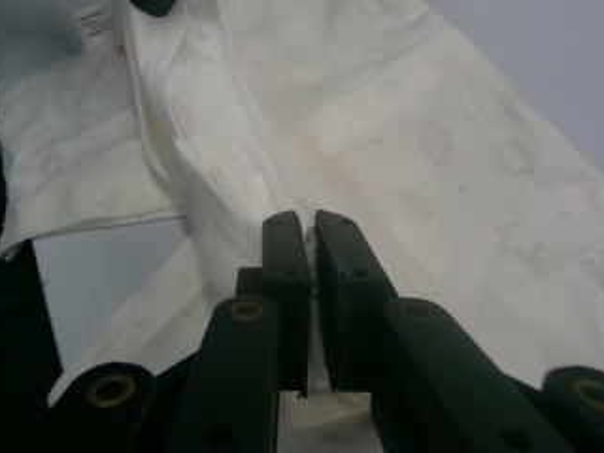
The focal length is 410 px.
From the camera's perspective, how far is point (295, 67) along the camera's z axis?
21.8 centimetres

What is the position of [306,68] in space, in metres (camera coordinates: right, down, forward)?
(0.002, -0.083, 0.216)

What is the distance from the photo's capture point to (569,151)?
0.618 feet

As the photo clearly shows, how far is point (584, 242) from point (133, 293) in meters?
0.192

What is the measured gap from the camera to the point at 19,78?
242 mm

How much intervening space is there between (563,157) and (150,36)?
0.579 ft

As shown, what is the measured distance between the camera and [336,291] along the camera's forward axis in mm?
83

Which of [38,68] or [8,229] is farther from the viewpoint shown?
[38,68]

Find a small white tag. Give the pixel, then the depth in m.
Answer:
[95,21], 0.252 m

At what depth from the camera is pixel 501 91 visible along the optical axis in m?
0.201

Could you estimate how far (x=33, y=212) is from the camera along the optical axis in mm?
203

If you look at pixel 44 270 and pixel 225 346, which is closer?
pixel 225 346

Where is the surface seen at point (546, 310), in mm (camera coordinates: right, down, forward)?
(94, 32, 165)

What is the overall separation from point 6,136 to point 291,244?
0.219m

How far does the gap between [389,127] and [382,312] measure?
0.459 feet

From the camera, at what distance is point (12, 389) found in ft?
0.632

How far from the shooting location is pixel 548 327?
6.43 inches
